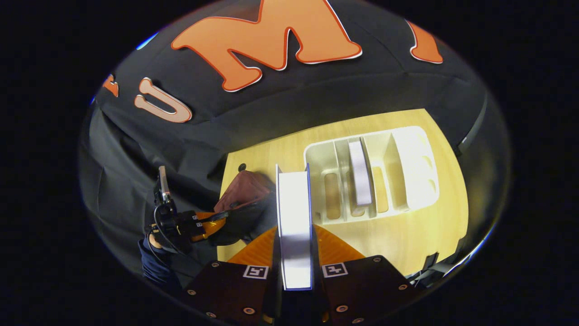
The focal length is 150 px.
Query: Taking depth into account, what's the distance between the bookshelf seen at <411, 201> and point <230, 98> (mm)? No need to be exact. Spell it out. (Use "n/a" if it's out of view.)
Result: five hundred eighty-nine millimetres
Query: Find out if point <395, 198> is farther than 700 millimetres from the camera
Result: no
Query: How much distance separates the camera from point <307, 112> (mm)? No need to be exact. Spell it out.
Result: four hundred eighty-nine millimetres
